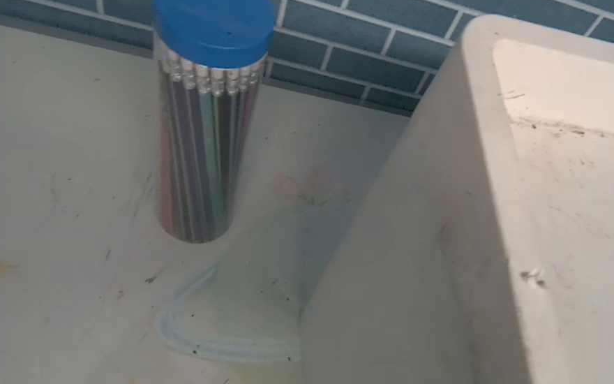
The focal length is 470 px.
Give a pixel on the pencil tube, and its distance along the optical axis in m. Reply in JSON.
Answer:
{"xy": [211, 126], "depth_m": 0.307}

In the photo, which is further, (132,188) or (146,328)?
(132,188)

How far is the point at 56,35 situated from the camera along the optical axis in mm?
514

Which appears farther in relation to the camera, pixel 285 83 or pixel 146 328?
pixel 285 83

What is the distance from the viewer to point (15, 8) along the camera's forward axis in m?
0.52

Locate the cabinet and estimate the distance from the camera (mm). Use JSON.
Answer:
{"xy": [416, 255], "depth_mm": 206}

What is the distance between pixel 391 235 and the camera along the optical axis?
0.23 meters

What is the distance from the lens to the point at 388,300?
23.1cm

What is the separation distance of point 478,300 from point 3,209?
38.2 cm

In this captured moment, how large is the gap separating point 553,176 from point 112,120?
398 mm

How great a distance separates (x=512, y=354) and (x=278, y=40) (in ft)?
1.50

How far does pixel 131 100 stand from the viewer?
0.48 m

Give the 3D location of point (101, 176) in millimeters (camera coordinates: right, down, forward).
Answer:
(-177, -12, 430)

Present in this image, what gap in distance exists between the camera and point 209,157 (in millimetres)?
333

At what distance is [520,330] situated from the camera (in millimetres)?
136

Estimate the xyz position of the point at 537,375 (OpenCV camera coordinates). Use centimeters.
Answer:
(6.7, 4.9, 12.9)

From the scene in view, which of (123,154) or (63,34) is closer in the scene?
(123,154)

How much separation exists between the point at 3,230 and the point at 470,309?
36.9 centimetres

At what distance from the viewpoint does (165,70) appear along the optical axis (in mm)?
285
